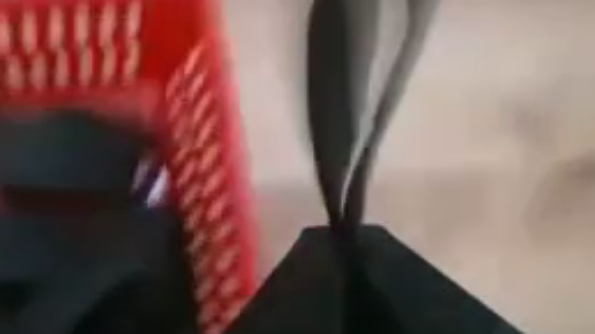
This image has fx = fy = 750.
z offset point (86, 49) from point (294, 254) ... 12.1 cm.
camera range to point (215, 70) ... 19.2 cm.
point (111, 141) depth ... 19.7 cm.
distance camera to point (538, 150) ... 27.6 cm.
